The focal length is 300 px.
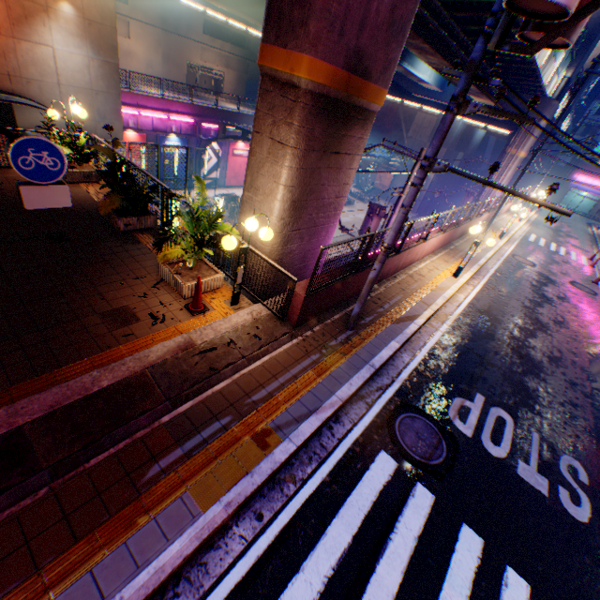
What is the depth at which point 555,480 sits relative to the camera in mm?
5961

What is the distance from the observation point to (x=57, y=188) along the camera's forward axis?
12.8 ft

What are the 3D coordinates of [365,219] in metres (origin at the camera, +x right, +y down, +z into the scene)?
(3.15, -3.87, 14.49)

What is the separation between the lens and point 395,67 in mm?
7109

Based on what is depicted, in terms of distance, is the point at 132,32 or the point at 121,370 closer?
the point at 121,370

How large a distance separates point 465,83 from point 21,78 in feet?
66.0

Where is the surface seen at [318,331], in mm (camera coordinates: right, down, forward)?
(451, 775, 7402)

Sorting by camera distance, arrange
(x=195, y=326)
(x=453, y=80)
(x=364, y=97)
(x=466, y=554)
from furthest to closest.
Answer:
(x=453, y=80), (x=364, y=97), (x=195, y=326), (x=466, y=554)

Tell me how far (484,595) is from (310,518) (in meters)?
2.55

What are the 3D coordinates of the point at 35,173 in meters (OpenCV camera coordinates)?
(-3.23, -1.54, 3.66)

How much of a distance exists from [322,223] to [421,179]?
11.4 ft

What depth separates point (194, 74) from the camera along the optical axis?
44719 mm

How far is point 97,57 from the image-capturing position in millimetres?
16016

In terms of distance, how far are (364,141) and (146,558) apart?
29.9ft

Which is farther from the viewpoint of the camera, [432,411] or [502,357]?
[502,357]

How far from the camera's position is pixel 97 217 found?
28.2 feet

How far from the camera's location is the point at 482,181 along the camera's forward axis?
5.04 meters

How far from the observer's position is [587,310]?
46.6 ft

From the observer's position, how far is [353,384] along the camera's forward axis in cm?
630

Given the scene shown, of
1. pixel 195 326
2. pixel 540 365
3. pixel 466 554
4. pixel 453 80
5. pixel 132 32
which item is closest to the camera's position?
pixel 466 554

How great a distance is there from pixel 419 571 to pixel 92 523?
14.1 ft

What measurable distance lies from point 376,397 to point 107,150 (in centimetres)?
891

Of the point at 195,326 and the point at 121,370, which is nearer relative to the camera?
the point at 121,370
